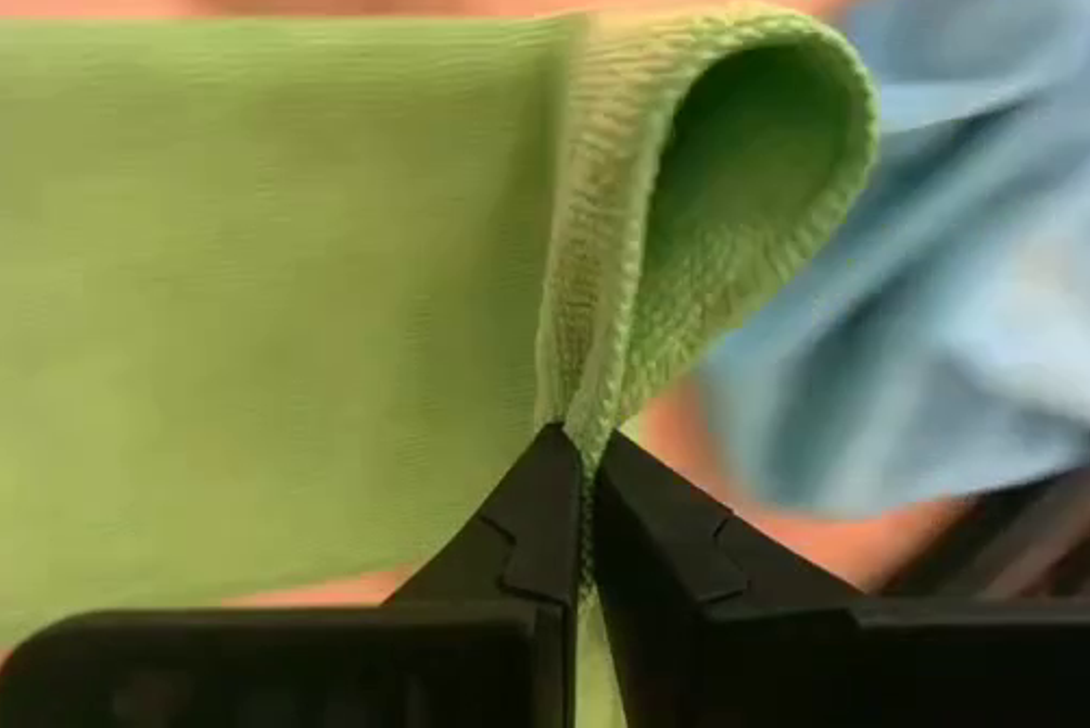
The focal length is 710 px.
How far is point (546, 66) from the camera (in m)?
0.18
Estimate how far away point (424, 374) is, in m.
0.20
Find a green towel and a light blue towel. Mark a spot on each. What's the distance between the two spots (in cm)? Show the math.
Green towel: pixel (257, 257), depth: about 17.9 cm
Light blue towel: pixel (991, 327), depth: about 20.0 cm
Offset across the image: about 20.1 cm
Depth offset = 20.0 - 17.9 = 2.1 cm
Total distance = sqrt(offset across the image^2 + depth offset^2) = sqrt(20.1^2 + 2.1^2) = 20.2 cm
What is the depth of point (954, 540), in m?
0.26
